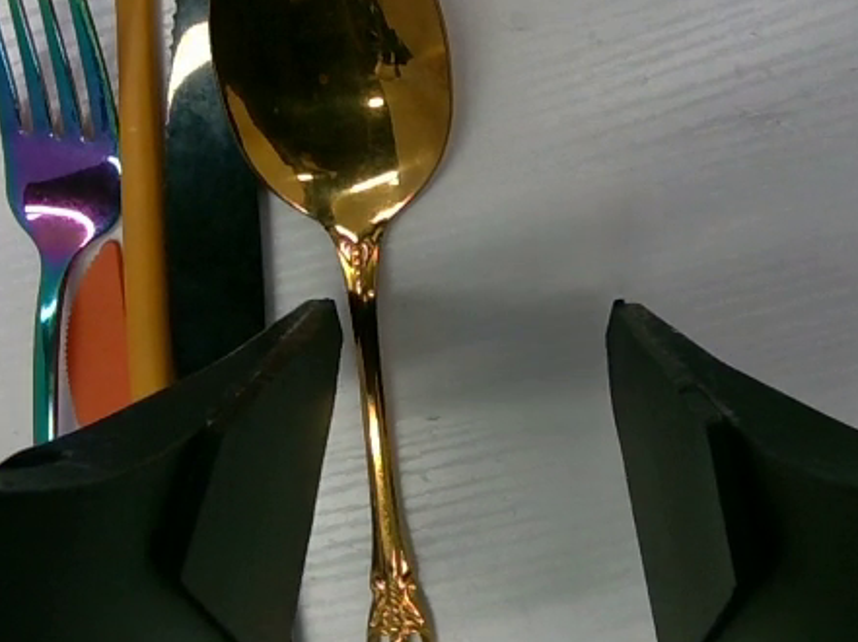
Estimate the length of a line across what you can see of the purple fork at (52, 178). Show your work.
Real size: about 2.3 cm
Edge pixels: (7, 185), (119, 169)
Apparent size = sqrt((119 - 7)^2 + (185 - 169)^2) = 113 px
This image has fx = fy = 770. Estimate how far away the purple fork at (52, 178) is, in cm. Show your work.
Depth = focal length * real size / apparent size = 770 * 2.3 / 113 = 15.7 cm
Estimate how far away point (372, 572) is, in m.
0.164
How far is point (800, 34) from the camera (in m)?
0.148
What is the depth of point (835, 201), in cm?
15.3
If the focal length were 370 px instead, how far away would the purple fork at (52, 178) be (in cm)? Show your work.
Depth = focal length * real size / apparent size = 370 * 2.3 / 113 = 7.5 cm
